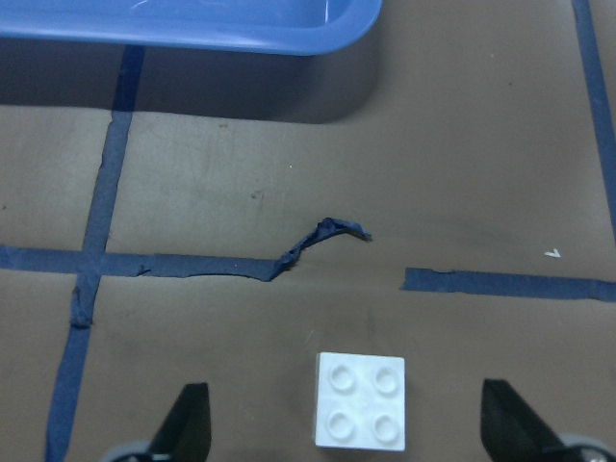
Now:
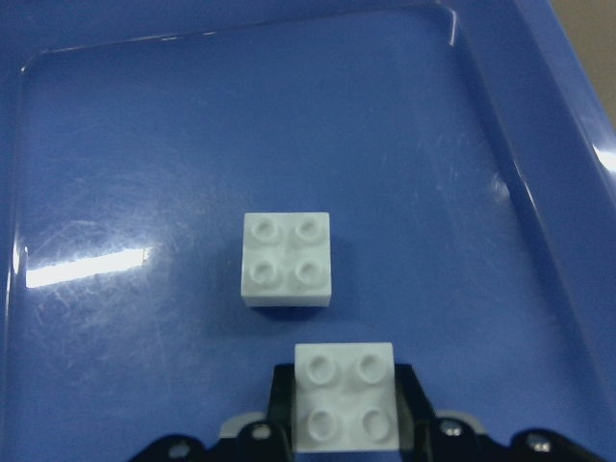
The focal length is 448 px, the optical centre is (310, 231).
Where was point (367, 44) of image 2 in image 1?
out of view
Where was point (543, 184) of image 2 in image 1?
out of view
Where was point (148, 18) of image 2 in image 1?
out of view
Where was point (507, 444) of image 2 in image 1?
on the gripper
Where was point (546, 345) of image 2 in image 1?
out of view
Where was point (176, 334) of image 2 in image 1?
out of view
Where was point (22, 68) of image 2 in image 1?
out of view
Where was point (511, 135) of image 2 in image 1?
out of view
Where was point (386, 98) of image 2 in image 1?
out of view
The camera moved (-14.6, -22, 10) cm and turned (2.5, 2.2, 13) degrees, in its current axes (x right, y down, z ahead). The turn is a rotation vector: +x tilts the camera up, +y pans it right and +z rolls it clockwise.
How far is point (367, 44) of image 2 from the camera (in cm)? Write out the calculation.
In image 1: out of view, so can't triangulate
Depth by eye ~ 22.3 cm
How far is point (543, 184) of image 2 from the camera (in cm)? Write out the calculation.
In image 1: out of view, so can't triangulate
Depth by eye ~ 18.7 cm
